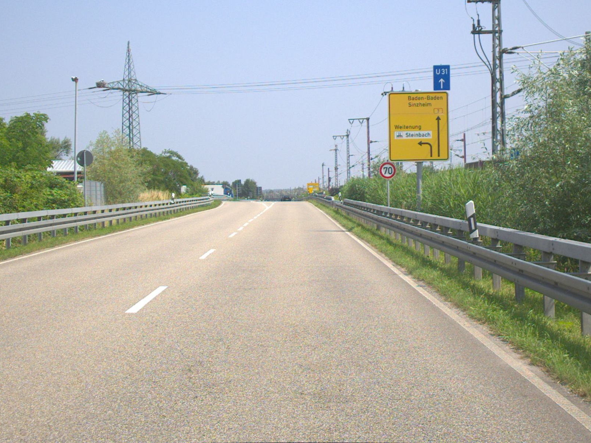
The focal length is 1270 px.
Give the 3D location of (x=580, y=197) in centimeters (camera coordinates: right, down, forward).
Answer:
(498, -42, 2215)

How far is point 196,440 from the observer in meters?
7.64

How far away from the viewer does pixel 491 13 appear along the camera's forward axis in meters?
57.7

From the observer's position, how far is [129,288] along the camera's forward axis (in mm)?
18173

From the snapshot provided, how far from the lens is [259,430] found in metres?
7.74

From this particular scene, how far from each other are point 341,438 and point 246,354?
380cm

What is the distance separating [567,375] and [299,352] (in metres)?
2.64

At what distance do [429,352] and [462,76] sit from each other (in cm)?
3329

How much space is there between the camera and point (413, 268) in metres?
22.2

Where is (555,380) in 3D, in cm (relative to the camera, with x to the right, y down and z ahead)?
(202, 123, 982)

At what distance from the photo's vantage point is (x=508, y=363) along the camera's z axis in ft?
35.2

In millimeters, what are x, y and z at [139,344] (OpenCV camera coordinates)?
(-1470, 1148, 11902)

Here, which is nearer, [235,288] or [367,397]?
[367,397]

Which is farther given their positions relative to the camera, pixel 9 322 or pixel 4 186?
pixel 4 186

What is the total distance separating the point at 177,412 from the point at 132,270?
13.2 metres

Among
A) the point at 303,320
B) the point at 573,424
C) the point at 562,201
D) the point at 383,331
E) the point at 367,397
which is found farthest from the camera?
the point at 562,201

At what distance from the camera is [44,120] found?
43029 millimetres

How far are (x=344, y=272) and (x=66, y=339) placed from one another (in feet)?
31.1

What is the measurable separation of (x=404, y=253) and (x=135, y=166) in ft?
134

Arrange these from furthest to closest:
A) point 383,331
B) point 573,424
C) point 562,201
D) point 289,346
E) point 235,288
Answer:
point 562,201, point 235,288, point 383,331, point 289,346, point 573,424

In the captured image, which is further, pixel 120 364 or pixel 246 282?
pixel 246 282

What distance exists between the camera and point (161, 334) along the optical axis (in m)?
12.8

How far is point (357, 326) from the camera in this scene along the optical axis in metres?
13.5
